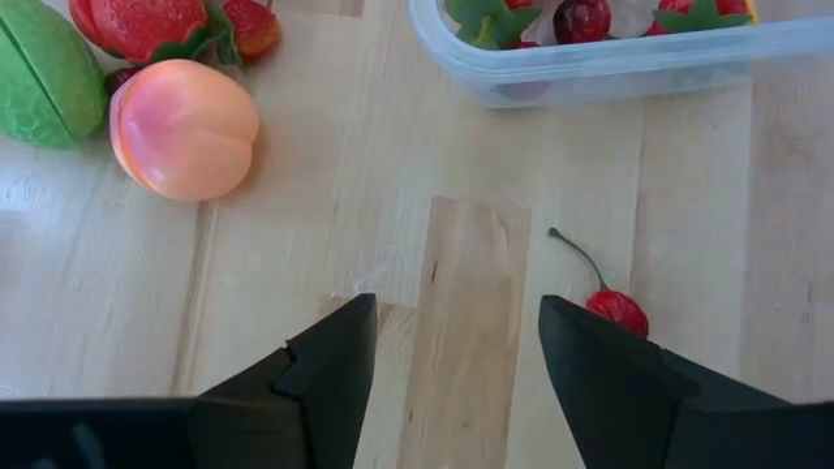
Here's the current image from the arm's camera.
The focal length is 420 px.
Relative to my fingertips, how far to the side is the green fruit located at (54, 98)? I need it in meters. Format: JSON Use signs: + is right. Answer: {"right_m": -0.15}
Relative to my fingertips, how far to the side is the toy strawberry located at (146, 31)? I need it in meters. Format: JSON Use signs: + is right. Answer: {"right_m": -0.12}
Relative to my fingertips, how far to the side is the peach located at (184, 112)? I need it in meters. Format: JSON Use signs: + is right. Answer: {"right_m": -0.10}
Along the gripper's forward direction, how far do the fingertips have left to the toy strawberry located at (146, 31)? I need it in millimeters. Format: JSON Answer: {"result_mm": 87}
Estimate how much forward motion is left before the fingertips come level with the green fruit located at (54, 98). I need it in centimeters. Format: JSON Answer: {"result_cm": 7}
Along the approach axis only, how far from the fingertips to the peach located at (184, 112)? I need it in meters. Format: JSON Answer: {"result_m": 0.06}
